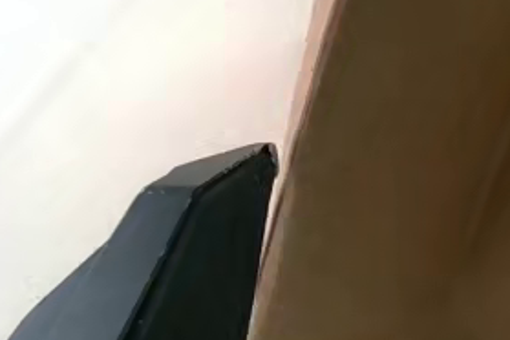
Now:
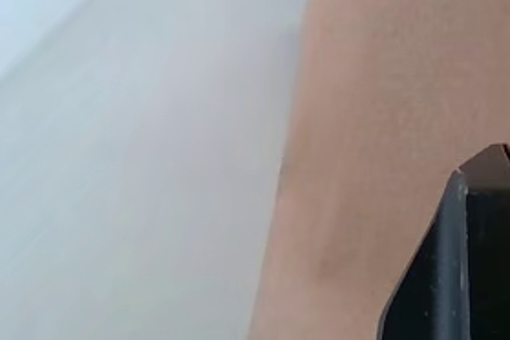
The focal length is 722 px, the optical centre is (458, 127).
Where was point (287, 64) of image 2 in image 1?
[281, 68]
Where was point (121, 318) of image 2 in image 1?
hidden
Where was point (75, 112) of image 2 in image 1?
[106, 106]
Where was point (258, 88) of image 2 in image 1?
[257, 88]
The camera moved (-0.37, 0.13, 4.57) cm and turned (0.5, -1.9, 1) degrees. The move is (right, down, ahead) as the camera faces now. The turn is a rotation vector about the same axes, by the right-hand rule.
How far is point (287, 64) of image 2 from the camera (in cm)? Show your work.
Same point in image 1: (281, 68)
Lens distortion: small
Corrected for the turn = (281, 68) rotated by (-0.5, 1.9, -1) degrees = (305, 78)
Parallax in x = 305 - 287 = 18 px
Pixels from centre = 305 - 458 = -153 px
Depth = (focal length * move right - pixels from centre * move ahead) / parallax = (722 * (-0.37) - (-153) * 4.57) / 18 = (-267.14 - (-699.21)) / 18 = 432.07 / 18 = 24.0 cm
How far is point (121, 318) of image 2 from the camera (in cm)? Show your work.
Same point in image 1: hidden, so can't triangulate
Estimated depth ≈ 14.8 cm
